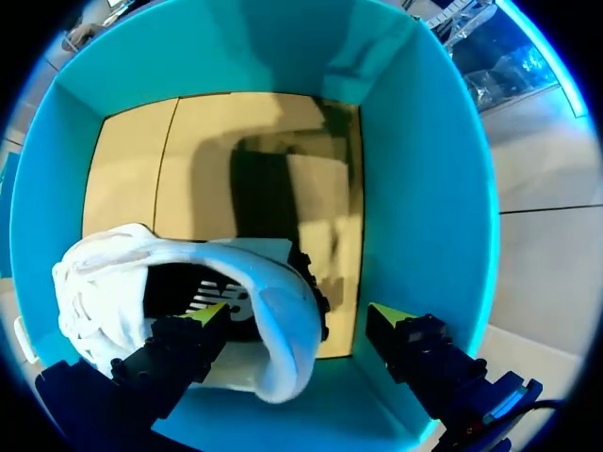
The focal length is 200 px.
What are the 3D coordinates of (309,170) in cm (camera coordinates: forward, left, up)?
(18.3, -0.9, 5.6)

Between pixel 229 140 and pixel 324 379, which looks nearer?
pixel 324 379

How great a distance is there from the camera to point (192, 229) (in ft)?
0.55

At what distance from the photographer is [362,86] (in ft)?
0.51

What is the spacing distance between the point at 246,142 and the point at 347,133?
0.344 ft

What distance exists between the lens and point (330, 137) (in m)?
0.19

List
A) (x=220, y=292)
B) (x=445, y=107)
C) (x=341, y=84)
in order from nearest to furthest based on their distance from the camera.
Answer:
(x=445, y=107), (x=220, y=292), (x=341, y=84)

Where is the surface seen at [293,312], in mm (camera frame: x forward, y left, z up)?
(74, 3, -32)

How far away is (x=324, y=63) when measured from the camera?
0.13m

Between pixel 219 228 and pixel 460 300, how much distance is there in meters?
0.19

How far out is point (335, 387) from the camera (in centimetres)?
13.0

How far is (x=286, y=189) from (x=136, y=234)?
0.15 m

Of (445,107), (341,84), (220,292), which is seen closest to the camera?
(445,107)

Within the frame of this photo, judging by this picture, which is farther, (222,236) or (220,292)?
(222,236)

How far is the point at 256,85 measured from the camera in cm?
16.7

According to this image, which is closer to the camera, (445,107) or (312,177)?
(445,107)

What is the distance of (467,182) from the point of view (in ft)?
0.22

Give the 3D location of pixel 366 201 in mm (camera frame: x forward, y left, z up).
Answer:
(185, -64, 28)

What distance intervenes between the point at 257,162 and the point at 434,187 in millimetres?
150

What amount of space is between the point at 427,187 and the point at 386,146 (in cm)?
6.4

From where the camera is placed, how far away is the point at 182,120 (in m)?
0.17

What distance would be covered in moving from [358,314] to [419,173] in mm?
143

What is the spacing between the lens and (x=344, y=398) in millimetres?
113
